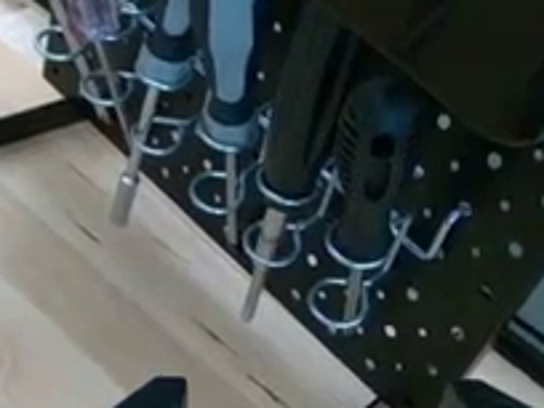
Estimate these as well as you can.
Measured from the camera, the point at (57,188) is 485mm away.
Looking through the camera, the point at (161,4) is about 359mm away.
The point at (28,254) sits 442mm from the camera.
From the look of it, the point at (265,265) is 378mm from the camera.
Along the camera's viewing axis, the point at (126,326) is 426mm out.
Out of the point at (161,249) and the point at (158,113), closest to the camera is the point at (158,113).
